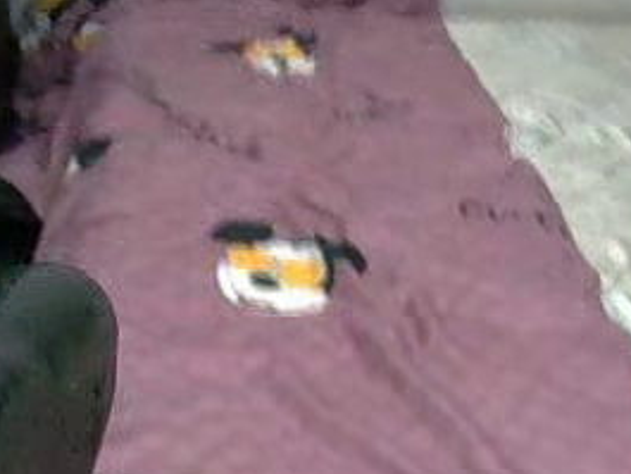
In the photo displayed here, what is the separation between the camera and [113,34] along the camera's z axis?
1.241 m

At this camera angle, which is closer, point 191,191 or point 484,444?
point 484,444

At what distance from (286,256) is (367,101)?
1.096 feet

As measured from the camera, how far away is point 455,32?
1411 millimetres

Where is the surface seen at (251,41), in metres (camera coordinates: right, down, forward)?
(-0.081, -0.244, 1.222)

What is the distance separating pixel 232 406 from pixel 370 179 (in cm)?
34.7

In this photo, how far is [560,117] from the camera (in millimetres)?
1158

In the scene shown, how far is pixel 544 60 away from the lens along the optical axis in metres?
1.332

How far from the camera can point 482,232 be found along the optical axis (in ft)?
2.778

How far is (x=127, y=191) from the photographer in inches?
35.19

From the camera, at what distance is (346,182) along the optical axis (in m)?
0.924

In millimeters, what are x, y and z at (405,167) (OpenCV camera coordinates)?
(88, -68, 952)

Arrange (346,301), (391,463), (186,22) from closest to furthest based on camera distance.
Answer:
(391,463) → (346,301) → (186,22)

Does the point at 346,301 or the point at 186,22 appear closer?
the point at 346,301

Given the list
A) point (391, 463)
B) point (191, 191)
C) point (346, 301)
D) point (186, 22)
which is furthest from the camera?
point (186, 22)

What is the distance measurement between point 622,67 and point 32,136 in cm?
81.0

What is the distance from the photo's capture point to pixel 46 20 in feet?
4.380

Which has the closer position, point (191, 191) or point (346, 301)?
point (346, 301)

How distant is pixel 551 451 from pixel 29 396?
570 mm

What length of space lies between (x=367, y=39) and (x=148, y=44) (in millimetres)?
279

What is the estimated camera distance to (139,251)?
32.04 inches

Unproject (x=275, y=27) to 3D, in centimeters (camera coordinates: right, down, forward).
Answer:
(-5.3, -27.0, 126.2)

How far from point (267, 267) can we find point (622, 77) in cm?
71.1
